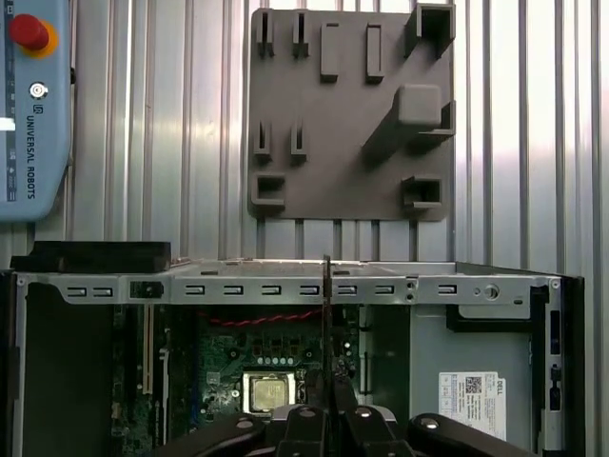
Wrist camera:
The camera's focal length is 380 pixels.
**What's the straight distance from the spot at [288, 384] over to the red button seen at [29, 33] (cm)?**
The straight-line distance between the spot at [288, 384] and the red button seen at [29, 33] is 40.1 cm.

**What's the straight distance from the spot at [408, 440] over to the spot at [104, 327] (cm)?**
The straight-line distance between the spot at [408, 440] and the spot at [104, 327] is 33.1 cm.

**What's the straight distance from the spot at [289, 31] over to the spot at [199, 377] (cm)?**
The straight-line distance between the spot at [289, 31] and the spot at [199, 377] is 36.2 cm.

**What's the straight distance from the spot at [139, 344] over to the spot at [155, 32] (cm)?**
The straight-line distance between the spot at [139, 344] and the spot at [155, 32] is 31.8 cm.

**how far away is the spot at [199, 377] from the camera in this shot
[cm]**
The depth of the spot at [199, 377] is 37.1 cm.

**Range to the spot at [104, 327] (cm)?**
The spot at [104, 327] appears at a camera distance of 35.4 cm.

**camera to the red button seen at [29, 33] distance pls
[cm]**
Seen from the camera, the red button seen at [29, 33] lies at a depth of 33.6 cm.

**Please identify which of the spot at [288, 384] and the spot at [408, 440] is nearest the camera.**
Of the spot at [408, 440] and the spot at [288, 384], the one nearer the lens is the spot at [408, 440].

